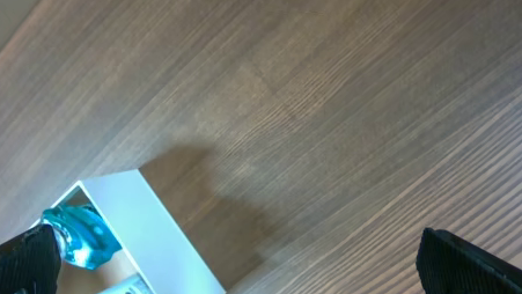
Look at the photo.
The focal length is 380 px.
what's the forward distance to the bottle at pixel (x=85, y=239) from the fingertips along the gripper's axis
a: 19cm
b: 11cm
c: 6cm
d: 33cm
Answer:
a
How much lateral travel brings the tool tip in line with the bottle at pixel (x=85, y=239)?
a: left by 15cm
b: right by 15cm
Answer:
a
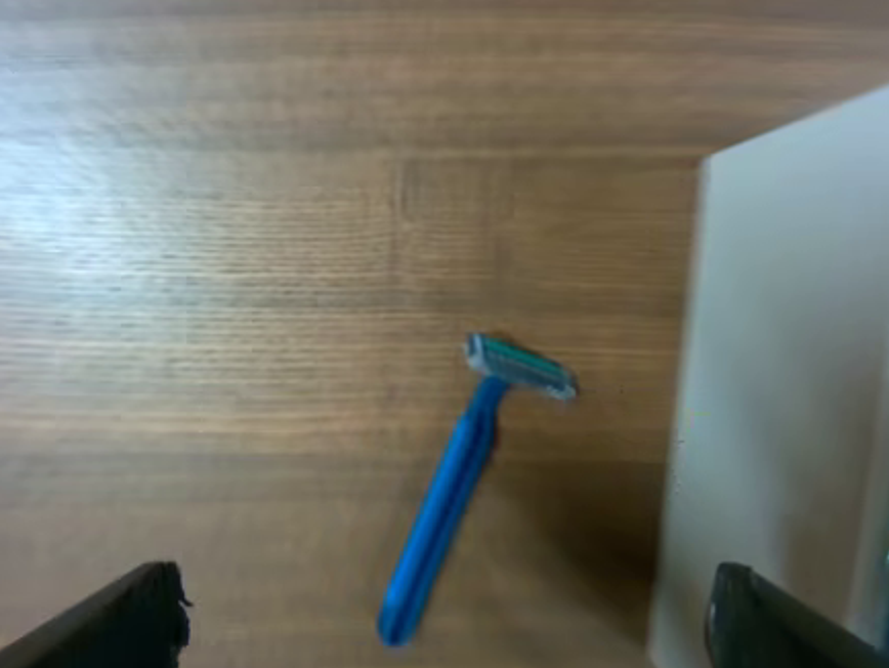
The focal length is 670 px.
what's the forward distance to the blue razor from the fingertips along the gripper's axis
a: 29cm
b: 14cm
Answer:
b
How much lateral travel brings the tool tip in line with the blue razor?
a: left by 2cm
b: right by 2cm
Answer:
b
